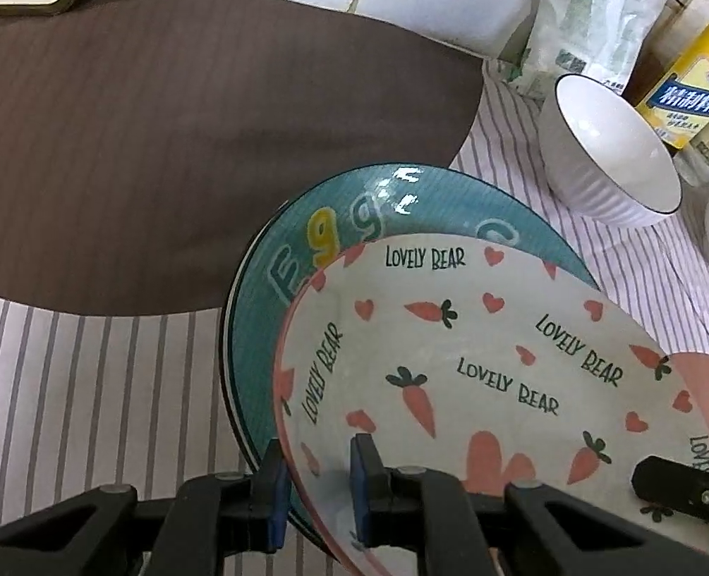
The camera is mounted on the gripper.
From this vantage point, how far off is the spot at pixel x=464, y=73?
~38.9 cm
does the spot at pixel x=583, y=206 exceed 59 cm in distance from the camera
no
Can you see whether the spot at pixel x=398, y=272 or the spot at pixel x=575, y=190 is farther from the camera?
the spot at pixel x=575, y=190
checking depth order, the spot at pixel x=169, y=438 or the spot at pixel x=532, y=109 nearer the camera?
the spot at pixel x=169, y=438
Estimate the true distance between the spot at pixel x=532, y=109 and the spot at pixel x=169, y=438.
~36.3 cm
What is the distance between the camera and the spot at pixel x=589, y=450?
~19.7 cm
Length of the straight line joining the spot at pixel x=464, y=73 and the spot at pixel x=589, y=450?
~30.5 cm
